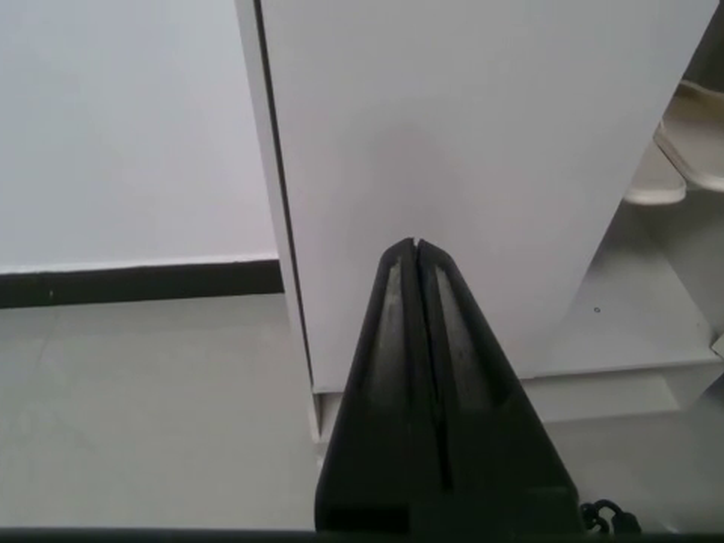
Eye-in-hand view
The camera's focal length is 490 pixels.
In this image, the depth of the surface at x=64, y=427 is roughly 25.1 inches.
Of the surface at x=38, y=380 and the surface at x=607, y=115, the one with the larger depth is the surface at x=38, y=380.
The z-distance from the camera to the surface at x=352, y=328 is 16.7 inches.
As far as I can tell, the surface at x=564, y=110 is 11.3 inches from the camera.
The surface at x=169, y=73 is more remote from the camera than the surface at x=546, y=65 by 10.2 inches.
The direct distance between the surface at x=352, y=328 and the surface at x=64, y=427 works out to 18.0 inches.
